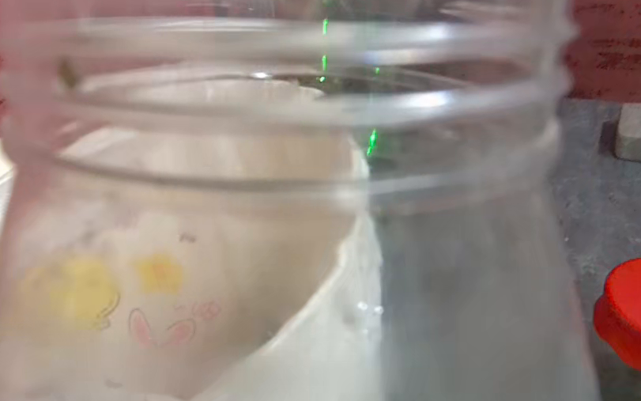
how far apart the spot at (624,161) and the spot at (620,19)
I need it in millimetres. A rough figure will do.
The actual distance between the spot at (624,161) and the spot at (620,19) is close to 191 mm.

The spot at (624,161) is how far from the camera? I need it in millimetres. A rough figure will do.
The camera sees the spot at (624,161) at a depth of 647 mm.

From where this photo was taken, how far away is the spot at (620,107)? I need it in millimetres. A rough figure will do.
From the lens, the spot at (620,107) is about 719 mm away.

